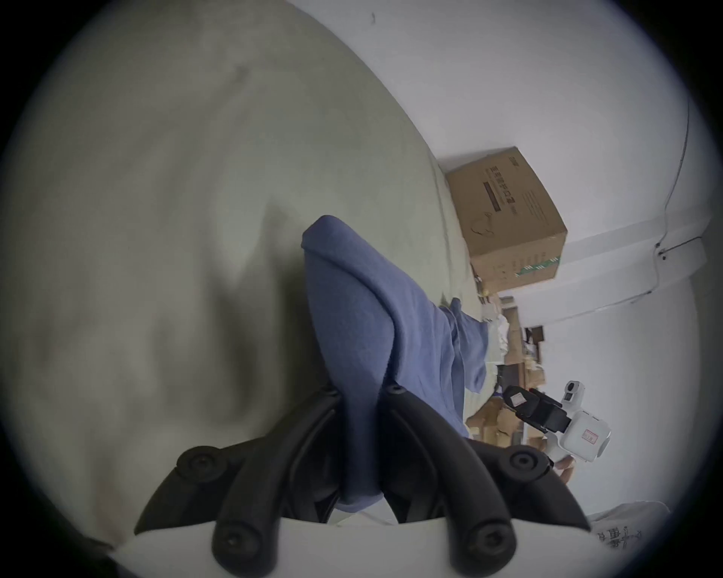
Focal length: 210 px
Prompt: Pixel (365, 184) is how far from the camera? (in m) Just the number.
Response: 0.237

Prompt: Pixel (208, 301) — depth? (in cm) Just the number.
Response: 8.7

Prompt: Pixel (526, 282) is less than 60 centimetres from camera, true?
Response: no

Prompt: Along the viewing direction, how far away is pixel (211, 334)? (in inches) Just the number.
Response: 3.3

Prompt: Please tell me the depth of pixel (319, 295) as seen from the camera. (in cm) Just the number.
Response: 10.6

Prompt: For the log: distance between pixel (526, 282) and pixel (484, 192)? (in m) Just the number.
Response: 0.603

